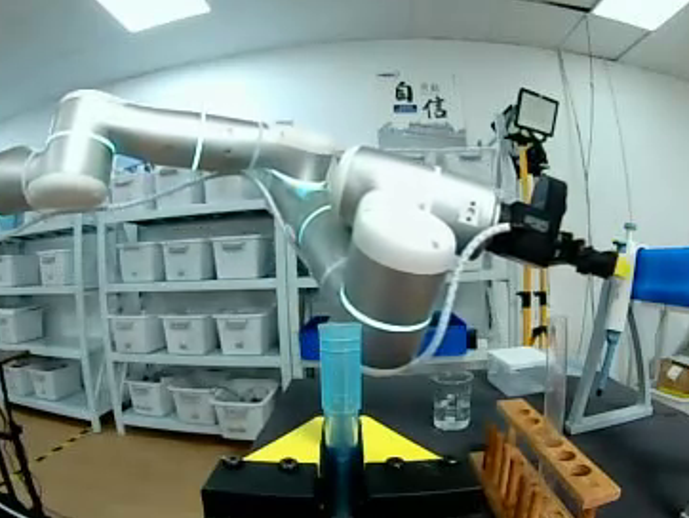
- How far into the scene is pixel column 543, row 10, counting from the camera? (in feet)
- ~6.8 feet.
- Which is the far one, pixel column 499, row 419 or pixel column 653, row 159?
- Pixel column 653, row 159.
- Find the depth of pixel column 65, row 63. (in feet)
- ~7.5 feet.
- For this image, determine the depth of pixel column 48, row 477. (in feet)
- ~4.7 feet.
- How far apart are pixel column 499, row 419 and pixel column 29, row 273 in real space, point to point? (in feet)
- ~10.2 feet.
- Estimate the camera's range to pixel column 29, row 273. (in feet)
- ~7.6 feet.
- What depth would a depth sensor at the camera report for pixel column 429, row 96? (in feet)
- ~8.5 feet.
